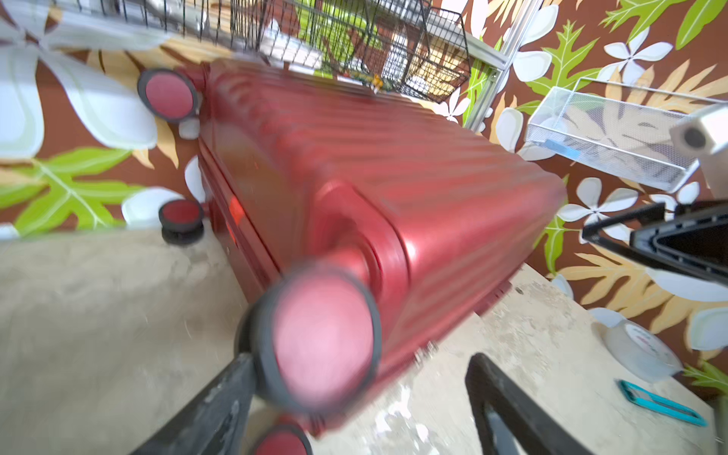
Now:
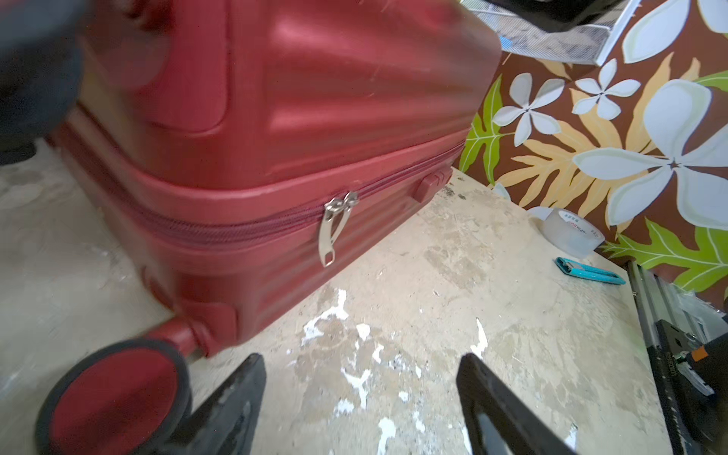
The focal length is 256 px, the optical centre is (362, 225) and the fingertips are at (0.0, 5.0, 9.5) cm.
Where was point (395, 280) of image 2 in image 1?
[451, 383]
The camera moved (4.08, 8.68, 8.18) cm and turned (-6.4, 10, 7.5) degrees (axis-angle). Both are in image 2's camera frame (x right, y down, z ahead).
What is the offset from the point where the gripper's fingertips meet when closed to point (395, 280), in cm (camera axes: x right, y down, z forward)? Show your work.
Match in image 1: (451, 383)
Lens distortion: small, but non-square pixels can throw off triangulation
Depth ≈ 30.7 cm
Right of the camera ≈ 4.0 cm
Down from the camera ≈ 6.2 cm
From the fingertips = (right, down, depth) - fingertips = (4.0, 6.2, 30.7) - (0.0, 5.0, 9.5) = (4.0, 1.2, 21.2) cm
Between the fingers? no
